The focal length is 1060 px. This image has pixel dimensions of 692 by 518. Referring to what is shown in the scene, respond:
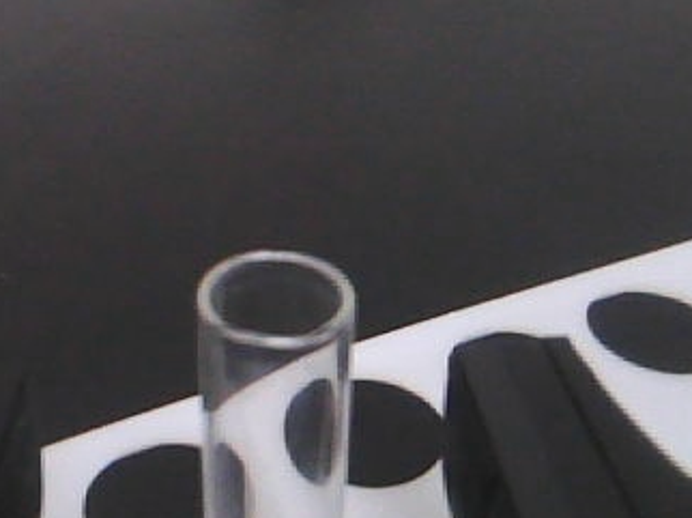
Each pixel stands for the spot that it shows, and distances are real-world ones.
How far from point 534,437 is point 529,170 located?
0.338 m

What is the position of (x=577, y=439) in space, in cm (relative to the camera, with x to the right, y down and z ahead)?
(2.0, 1.6, 9.9)

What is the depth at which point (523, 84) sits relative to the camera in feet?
1.611

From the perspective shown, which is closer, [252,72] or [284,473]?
[284,473]

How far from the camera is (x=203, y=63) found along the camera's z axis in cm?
49.8

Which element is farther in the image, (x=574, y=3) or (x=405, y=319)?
(x=574, y=3)

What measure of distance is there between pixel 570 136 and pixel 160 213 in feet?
0.586

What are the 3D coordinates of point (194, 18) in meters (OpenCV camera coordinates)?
(-0.079, -0.126, 0.542)

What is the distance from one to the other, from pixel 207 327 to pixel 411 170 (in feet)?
1.065

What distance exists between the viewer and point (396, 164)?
1.404 ft

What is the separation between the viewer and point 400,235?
0.385 meters

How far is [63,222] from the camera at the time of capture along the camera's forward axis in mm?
382

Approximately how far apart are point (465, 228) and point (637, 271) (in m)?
0.186

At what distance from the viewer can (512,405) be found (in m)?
0.104

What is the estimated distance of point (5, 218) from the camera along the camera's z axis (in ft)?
1.251

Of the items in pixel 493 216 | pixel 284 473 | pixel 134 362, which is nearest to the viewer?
pixel 284 473

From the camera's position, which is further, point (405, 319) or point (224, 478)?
point (405, 319)

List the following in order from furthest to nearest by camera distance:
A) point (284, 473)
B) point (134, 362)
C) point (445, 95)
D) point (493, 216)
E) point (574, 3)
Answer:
point (574, 3), point (445, 95), point (493, 216), point (134, 362), point (284, 473)

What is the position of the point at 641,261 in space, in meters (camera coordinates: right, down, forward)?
(0.056, 0.000, 0.210)

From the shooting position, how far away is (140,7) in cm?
55.0

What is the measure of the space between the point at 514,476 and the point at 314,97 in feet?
1.279

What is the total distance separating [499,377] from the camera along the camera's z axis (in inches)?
4.23

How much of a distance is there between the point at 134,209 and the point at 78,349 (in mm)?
81
